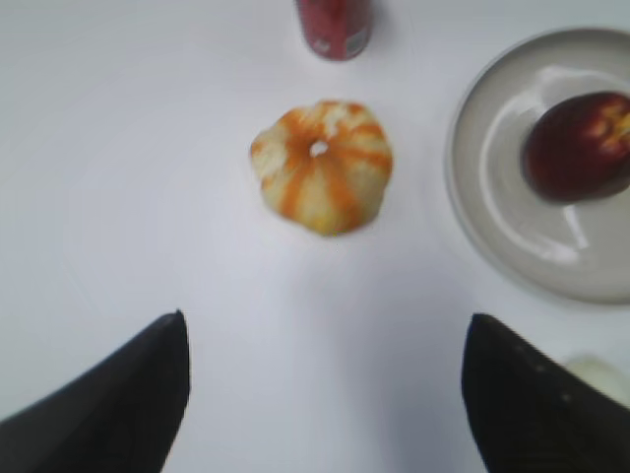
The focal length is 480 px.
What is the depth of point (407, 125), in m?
0.37
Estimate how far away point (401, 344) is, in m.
0.36
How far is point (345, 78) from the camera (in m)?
0.38
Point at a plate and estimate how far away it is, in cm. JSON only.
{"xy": [569, 248], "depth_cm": 35.7}
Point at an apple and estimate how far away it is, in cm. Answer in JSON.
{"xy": [576, 152], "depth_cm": 30.6}
